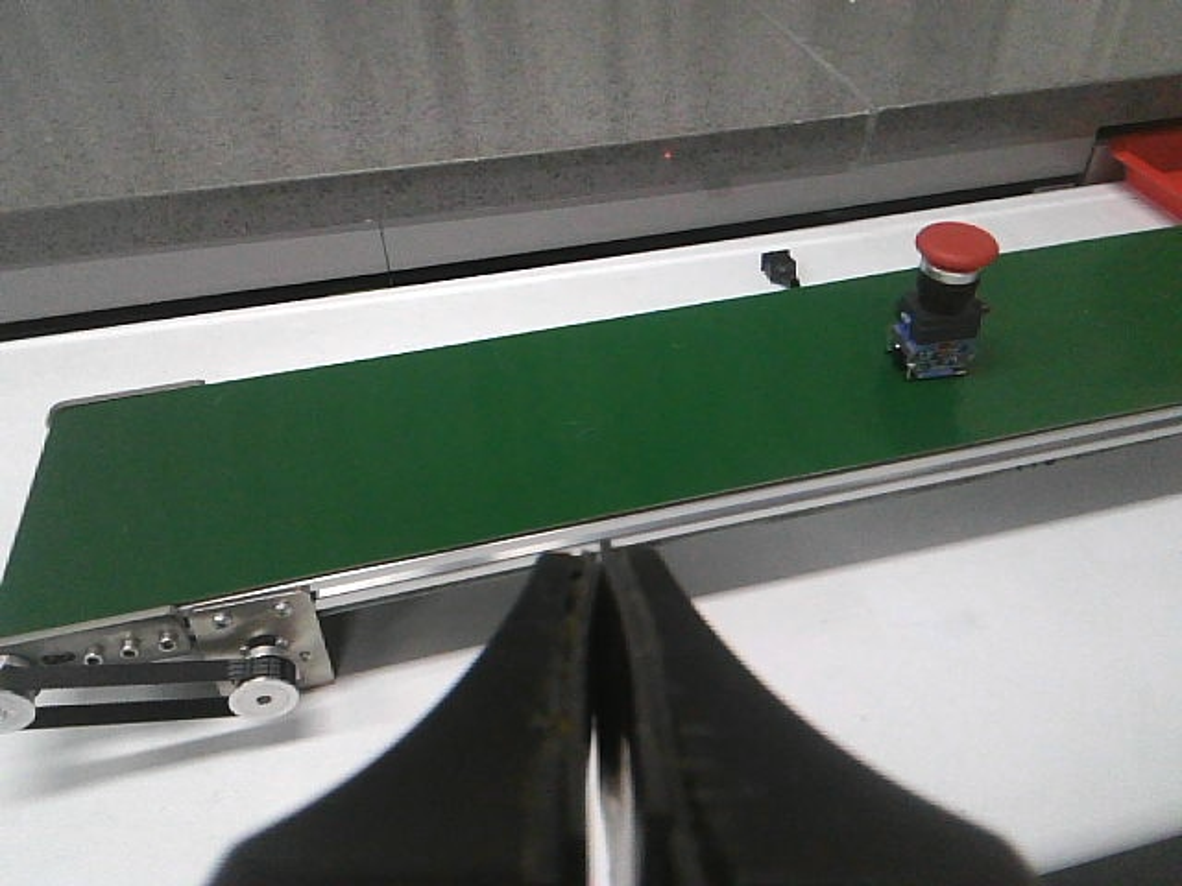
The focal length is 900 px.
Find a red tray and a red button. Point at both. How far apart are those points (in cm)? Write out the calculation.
Red tray: at (1151, 155), depth: about 76.5 cm
Red button: at (957, 248), depth: about 43.8 cm
Difference across the image: about 32.1 cm
Depth difference = 76.5 - 43.8 = 32.7 cm
Distance = sqrt(difference across the image^2 + depth difference^2) = sqrt(32.1^2 + 32.7^2) = 45.8 cm
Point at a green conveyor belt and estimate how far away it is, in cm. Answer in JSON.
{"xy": [194, 493], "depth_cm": 42.5}
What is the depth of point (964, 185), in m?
0.749
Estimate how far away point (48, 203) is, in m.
0.585
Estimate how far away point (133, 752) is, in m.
0.399
